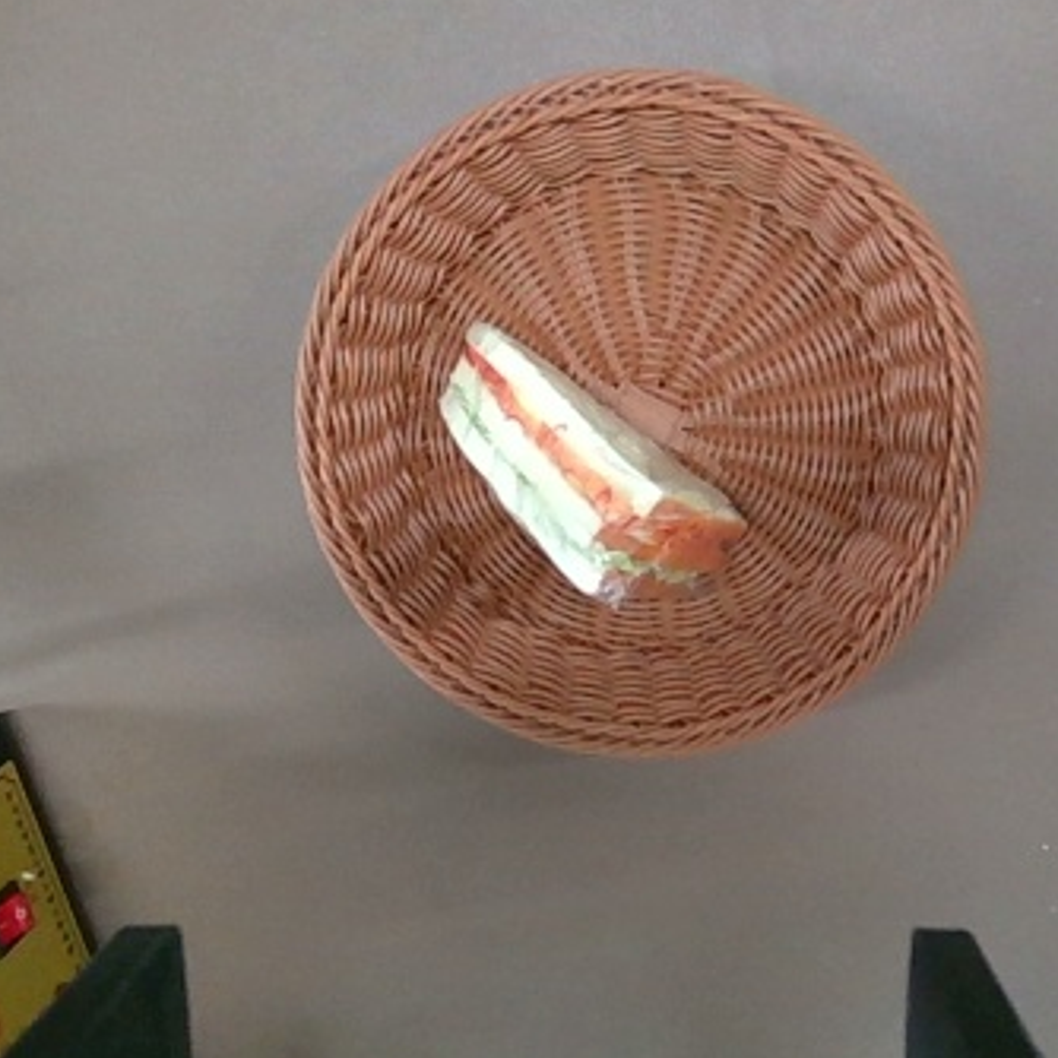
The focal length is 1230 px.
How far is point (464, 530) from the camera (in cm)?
57.8
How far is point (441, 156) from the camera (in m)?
0.50
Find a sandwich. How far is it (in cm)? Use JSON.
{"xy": [587, 470], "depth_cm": 47.1}
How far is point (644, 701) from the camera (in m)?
0.57
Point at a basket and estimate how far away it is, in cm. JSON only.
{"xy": [898, 283], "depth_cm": 52.0}
